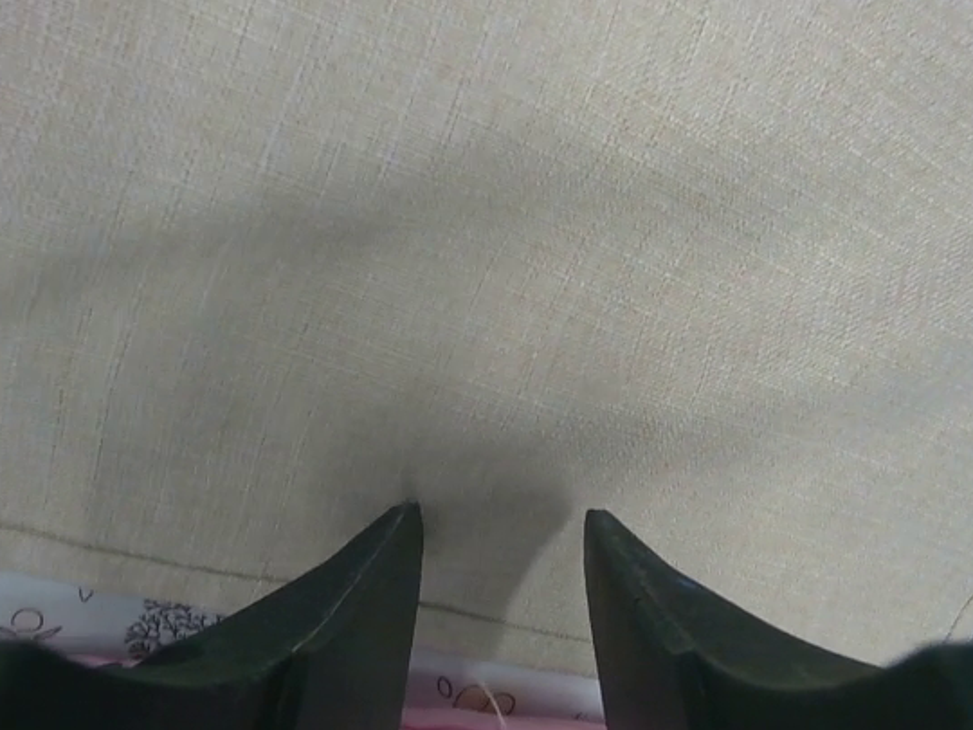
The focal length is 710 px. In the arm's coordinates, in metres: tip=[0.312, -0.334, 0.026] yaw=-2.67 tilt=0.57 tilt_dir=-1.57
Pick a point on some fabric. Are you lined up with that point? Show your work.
Fabric: pixel (727, 273)
Spot straight below the gripper: (492, 509)
Offset right in the image ≈ 0.050 m
Offset up in the image ≈ 0.048 m
Image right, in the arm's axes = (cos(yaw), sin(yaw)) = (cos(-2.67), sin(-2.67)) = (-0.891, -0.454)
Image up, in the arm's axes = (-sin(yaw), cos(yaw)) = (0.454, -0.891)
Move = offset right × image right + offset up × image up = 0.050 × (-0.891, -0.454) + 0.048 × (0.454, -0.891) = (-0.023, -0.065) m
Target = tip + move = (0.312, -0.334) + (-0.023, -0.065) = (0.289, -0.399) m
Length of the move = √((-0.023)² + (-0.065)²) = 0.069 m
Lined up (within 0.02 m)? 0.069 ≥ 0.02, so no
